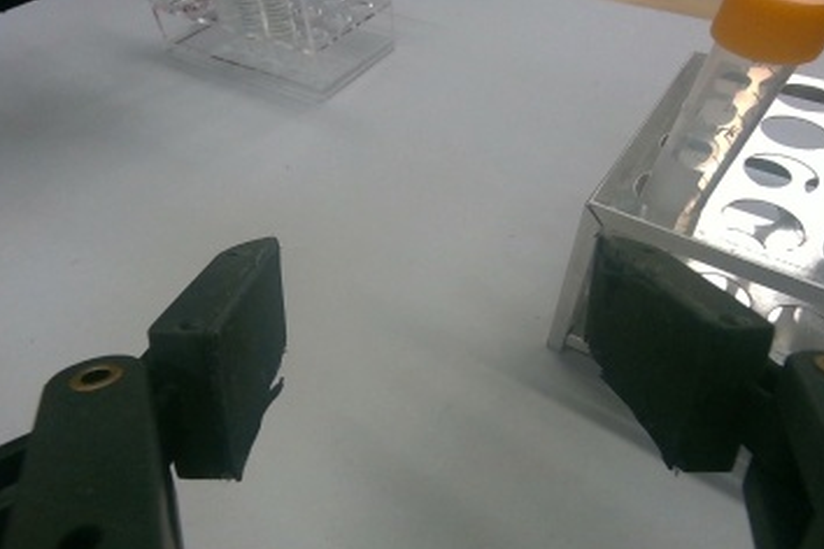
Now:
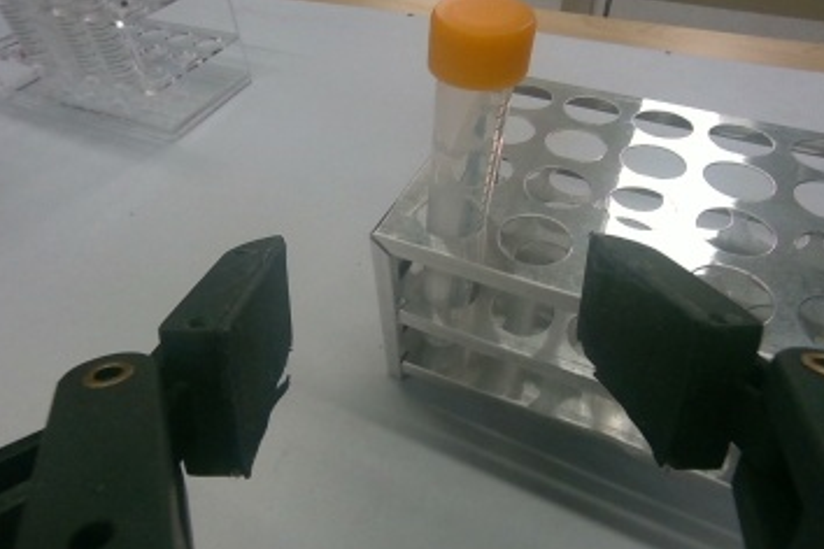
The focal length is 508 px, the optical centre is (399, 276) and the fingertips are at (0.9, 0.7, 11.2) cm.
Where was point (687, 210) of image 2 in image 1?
out of view
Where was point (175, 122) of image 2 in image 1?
[325, 82]
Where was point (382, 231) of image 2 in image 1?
[597, 200]
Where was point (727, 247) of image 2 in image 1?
out of view
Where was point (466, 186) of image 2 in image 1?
[700, 162]
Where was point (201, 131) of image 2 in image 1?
[347, 93]
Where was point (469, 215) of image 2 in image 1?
[692, 192]
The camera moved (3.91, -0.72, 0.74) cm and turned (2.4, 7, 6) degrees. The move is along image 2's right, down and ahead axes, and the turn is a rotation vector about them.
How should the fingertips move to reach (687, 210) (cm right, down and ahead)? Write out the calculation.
Match in image 1: out of view, so can't triangulate
Depth ≈ 13.7 cm
Right of the camera = (x - centre x) × depth / focal length = (687 - 399) × 13.7 / 508 = 7.8 cm
Down from the camera = (y - centre y) × depth / focal length = (210 - 276) × 13.7 / 508 = -1.8 cm
Offset = (right, down, depth) - fingertips = (7.8, -1.8, 13.7) - (0.9, 0.7, 11.2) = (6.9, -2.5, 2.5) cm
Between the fingers? no
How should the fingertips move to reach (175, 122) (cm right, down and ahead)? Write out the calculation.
Match in image 1: (325, 82)
Lens distortion: small
Corrected for the turn = (325, 82) rotated by (-2.4, -7, -6) degrees = (243, 113)
Shift in x = 243 - 175 = 68 px
Pixels from centre = 243 - 399 = -156 px
Depth = (focal length × move right - pixels from centre × move ahead) / shift = (508 × 3.91 - (-156) × 0.74) / 68 = (1986.28 - (-115.44)) / 68 = 2101.72 / 68 = 30.9 cm
Right of the camera ≈ -13.7 cm
Down from the camera ≈ -9.5 cm
Offset = (right, down, depth) - fingertips = (-13.7, -9.5, 30.9) - (0.9, 0.7, 11.2) = (-14.6, -10.2, 19.7) cm
Between the fingers? no
